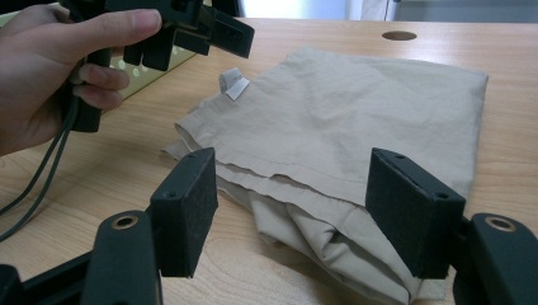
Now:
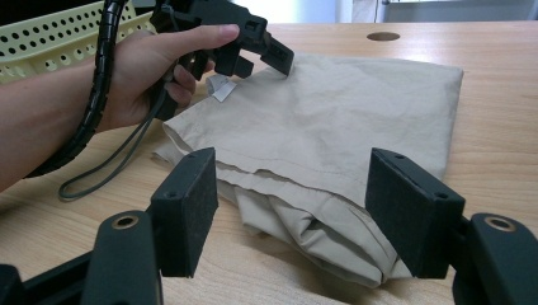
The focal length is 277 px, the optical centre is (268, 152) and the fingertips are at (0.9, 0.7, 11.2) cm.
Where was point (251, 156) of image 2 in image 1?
[267, 160]
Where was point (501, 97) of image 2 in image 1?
[527, 104]
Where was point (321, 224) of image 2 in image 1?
[344, 237]
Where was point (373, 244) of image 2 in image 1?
[399, 262]
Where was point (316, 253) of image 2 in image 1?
[339, 269]
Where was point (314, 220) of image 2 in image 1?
[336, 233]
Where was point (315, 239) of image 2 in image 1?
[338, 254]
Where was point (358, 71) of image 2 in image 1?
[377, 72]
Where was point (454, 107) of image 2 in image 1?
[480, 114]
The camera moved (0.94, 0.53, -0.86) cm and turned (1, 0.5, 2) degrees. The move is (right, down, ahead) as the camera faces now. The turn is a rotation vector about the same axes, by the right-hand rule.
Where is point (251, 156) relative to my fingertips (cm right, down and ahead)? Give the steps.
Same point in image 1: (267, 160)
Lens distortion: small
Corrected for the turn = (267, 160) rotated by (-1, -0.5, -2) degrees = (265, 165)
Disparity in x = 265 - 251 = 14 px
Pixels from centre = 265 - 268 = -3 px
Depth = (focal length * move right - pixels from centre * move ahead) / disparity = (277 * 0.94 - (-3) * (-0.86)) / 14 = (260.38 - 2.58) / 14 = 257.8 / 14 = 18.4 cm
Right of the camera = (x - centre x) * depth / focal length = (251 - 268) * 18.4 / 277 = -1.1 cm
Down from the camera = (y - centre y) * depth / focal length = (156 - 152) * 18.4 / 277 = 0.3 cm
Offset = (right, down, depth) - fingertips = (-1.1, 0.3, 18.4) - (0.9, 0.7, 11.2) = (-2.0, -0.4, 7.2) cm
Between the fingers? no
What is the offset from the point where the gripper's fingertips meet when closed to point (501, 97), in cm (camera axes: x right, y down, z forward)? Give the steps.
Same point in image 1: (527, 104)
Lens distortion: small
Corrected for the turn = (527, 104) rotated by (-1, -0.5, -2) degrees = (520, 100)
Disparity in x = 520 - 501 = 19 px
Pixels from centre = 520 - 268 = 252 px
Depth = (focal length * move right - pixels from centre * move ahead) / disparity = (277 * 0.94 - 252 * (-0.86)) / 19 = (260.38 - (-216.72)) / 19 = 477.1 / 19 = 25.1 cm
Right of the camera ≈ 21.4 cm
Down from the camera ≈ -5.0 cm
Offset = (right, down, depth) - fingertips = (21.4, -5.0, 25.1) - (0.9, 0.7, 11.2) = (20.5, -5.7, 13.9) cm
Between the fingers? no
